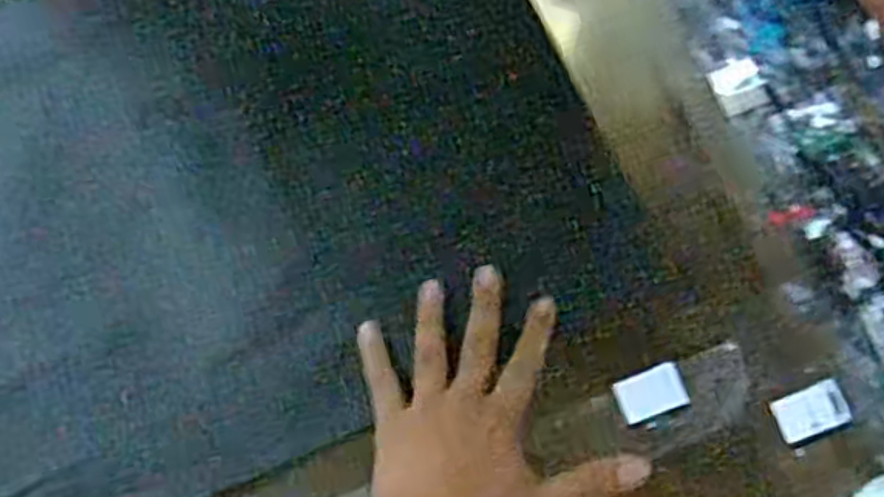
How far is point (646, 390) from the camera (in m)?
0.605
